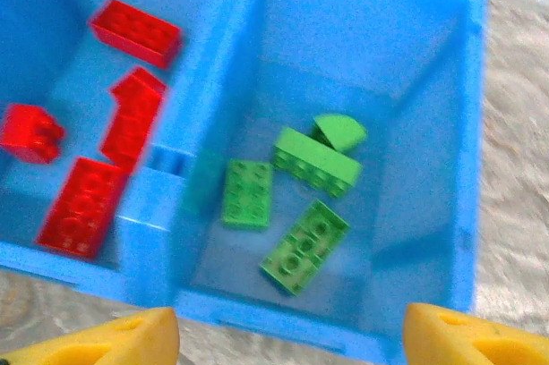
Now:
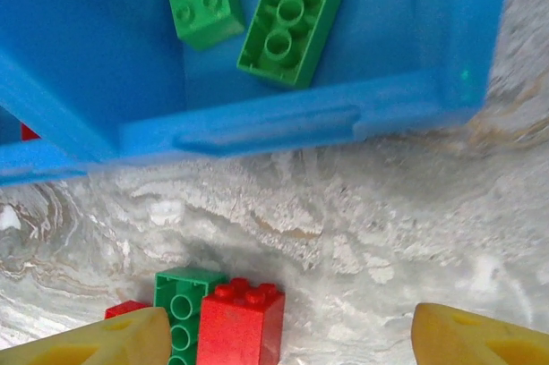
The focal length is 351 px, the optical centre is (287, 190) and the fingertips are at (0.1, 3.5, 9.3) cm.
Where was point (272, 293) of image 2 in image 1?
out of view
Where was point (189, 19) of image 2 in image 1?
[235, 212]
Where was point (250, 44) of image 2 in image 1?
[274, 254]
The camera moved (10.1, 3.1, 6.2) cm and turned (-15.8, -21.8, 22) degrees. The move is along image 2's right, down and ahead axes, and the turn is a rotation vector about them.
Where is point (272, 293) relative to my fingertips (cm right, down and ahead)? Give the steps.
Same point in image 1: out of view, so can't triangulate
Estimated depth ≈ 17.5 cm
Right of the camera = (x - centre x) × depth / focal length = (272 - 287) × 17.5 / 351 = -0.7 cm
Down from the camera = (y - centre y) × depth / focal length = (293 - 190) × 17.5 / 351 = 5.1 cm
From the fingertips = (right, down, depth) - fingertips = (-0.7, 5.1, 17.5) - (0.1, 3.5, 9.3) = (-0.8, 1.6, 8.2) cm
Would the fingertips close on that exact spot? no
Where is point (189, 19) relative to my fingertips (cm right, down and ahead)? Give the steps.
Same point in image 1: (235, 212)
Lens distortion: small
Without the rotation = (235, 212) rotated by (15.8, 21.8, -22) degrees = (361, 107)
Disparity in x = 361 - 189 = 172 px
Pixels from centre = 361 - 287 = 74 px
Depth = (focal length × move right - pixels from centre × move ahead) / disparity = (351 × 10.1 - 74 × 6.2) / 172 = (3545.1 - 458.8) / 172 = 3086.3 / 172 = 17.9 cm
Right of the camera = (x - centre x) × depth / focal length = (189 - 287) × 17.9 / 351 = -5.0 cm
Down from the camera = (y - centre y) × depth / focal length = (19 - 190) × 17.9 / 351 = -8.7 cm
From the fingertips = (right, down, depth) - fingertips = (-5.0, -8.7, 17.9) - (0.1, 3.5, 9.3) = (-5.1, -12.2, 8.6) cm
Would the fingertips close on that exact spot? no
